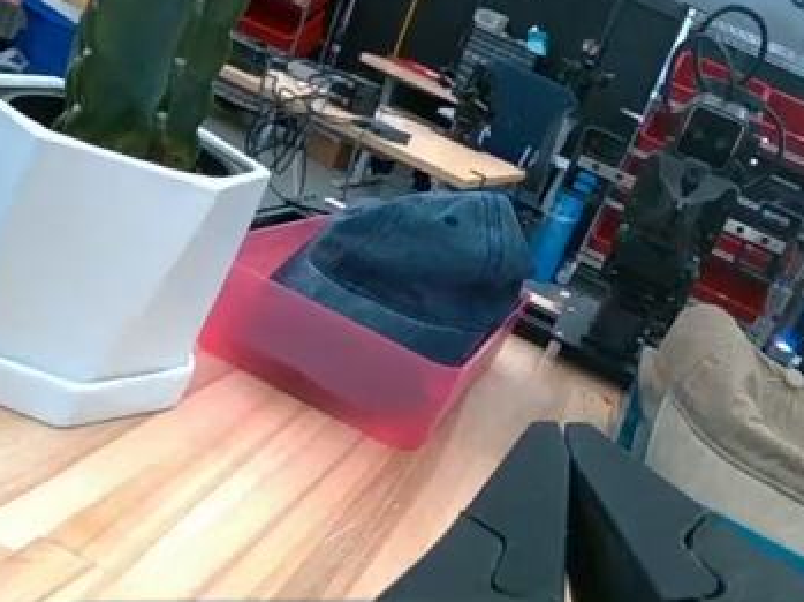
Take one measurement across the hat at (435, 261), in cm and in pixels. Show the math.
Physical size ≈ 14.8 cm
Opposite edges: (341, 214), (518, 303)
Apparent size = √((518 − 341)² + (303 − 214)²) = 198 px
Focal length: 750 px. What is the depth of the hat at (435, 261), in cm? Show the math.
Distance = focal length × physical size ÷ apparent size = 750 × 14.8 ÷ 198 = 56.1 cm
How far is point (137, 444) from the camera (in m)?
0.385
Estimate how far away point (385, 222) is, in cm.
53.4
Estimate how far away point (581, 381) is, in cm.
74.0
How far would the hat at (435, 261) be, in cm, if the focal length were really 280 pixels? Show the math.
Distance = focal length × physical size ÷ apparent size = 280 × 14.8 ÷ 198 = 20.9 cm
